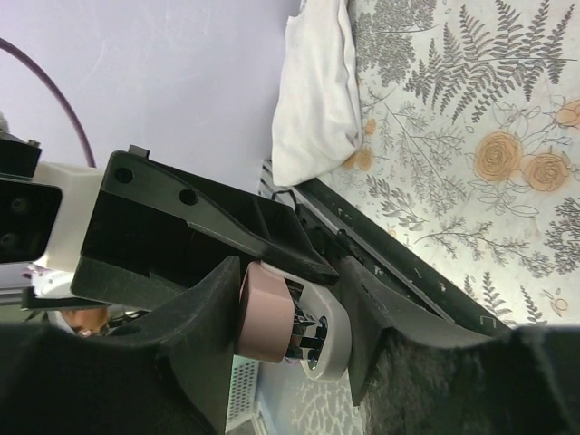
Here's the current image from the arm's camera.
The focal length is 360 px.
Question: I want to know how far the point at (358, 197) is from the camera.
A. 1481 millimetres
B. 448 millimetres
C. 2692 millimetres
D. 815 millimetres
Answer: B. 448 millimetres

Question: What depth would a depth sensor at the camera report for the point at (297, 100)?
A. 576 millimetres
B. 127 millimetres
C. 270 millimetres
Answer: A. 576 millimetres

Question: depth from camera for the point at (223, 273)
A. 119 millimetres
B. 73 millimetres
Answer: A. 119 millimetres

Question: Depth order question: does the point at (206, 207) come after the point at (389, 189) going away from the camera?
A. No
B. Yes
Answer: A. No

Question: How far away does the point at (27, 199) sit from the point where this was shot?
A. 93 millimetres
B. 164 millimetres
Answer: B. 164 millimetres

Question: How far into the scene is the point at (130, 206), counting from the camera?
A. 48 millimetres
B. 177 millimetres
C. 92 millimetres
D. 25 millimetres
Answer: B. 177 millimetres

